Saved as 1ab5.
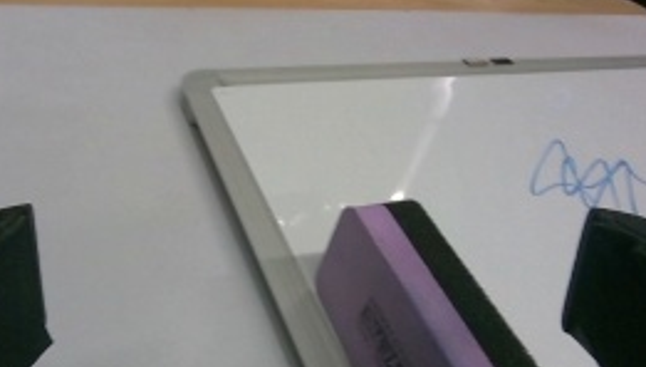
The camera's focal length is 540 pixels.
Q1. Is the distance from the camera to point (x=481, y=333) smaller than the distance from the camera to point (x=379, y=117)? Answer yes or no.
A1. Yes

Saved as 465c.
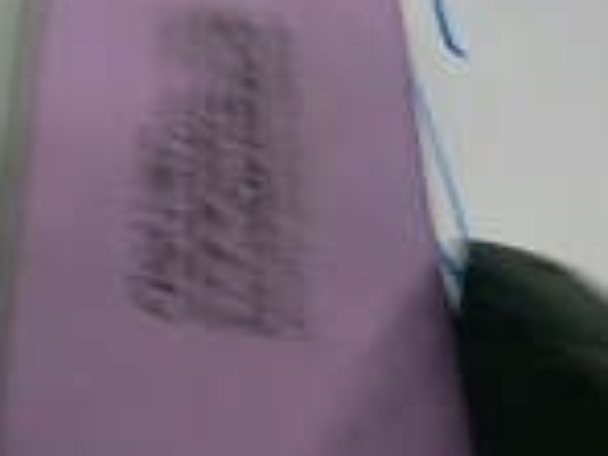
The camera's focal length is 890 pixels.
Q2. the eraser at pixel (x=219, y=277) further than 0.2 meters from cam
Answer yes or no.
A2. No

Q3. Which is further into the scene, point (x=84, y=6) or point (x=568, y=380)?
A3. My answer is point (x=84, y=6).

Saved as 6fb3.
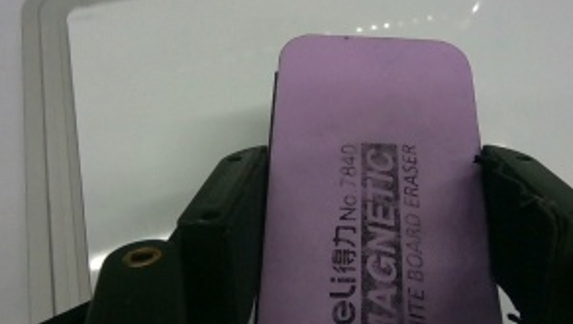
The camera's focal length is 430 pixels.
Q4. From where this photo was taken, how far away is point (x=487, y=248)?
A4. About 0.078 meters.

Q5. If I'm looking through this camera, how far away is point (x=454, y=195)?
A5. I'd estimate 0.083 meters.

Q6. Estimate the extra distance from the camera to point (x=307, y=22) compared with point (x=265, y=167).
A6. About 0.100 meters.

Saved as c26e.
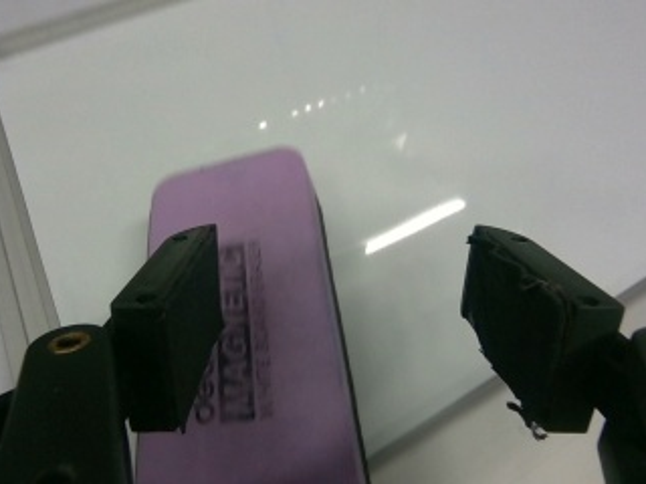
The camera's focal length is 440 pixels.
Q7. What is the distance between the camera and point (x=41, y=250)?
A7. 0.152 meters or so.

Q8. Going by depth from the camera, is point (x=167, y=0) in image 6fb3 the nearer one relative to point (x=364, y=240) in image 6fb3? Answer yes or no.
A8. No

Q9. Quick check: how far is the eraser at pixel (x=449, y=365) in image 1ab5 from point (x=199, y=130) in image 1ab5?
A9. Somewhere around 0.194 meters.

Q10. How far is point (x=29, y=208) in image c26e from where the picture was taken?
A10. The depth is 0.161 meters.

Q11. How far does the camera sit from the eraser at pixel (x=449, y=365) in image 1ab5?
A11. It's 0.157 meters away.

